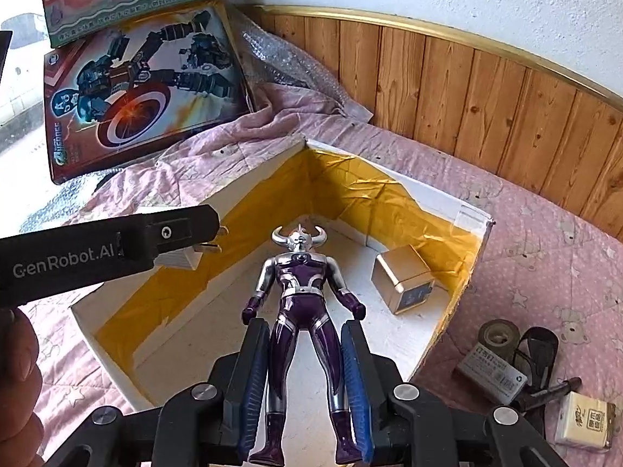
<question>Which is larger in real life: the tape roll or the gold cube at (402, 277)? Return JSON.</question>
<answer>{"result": "gold cube"}</answer>
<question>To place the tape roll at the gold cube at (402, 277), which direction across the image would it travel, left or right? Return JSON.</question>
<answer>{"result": "left"}</answer>
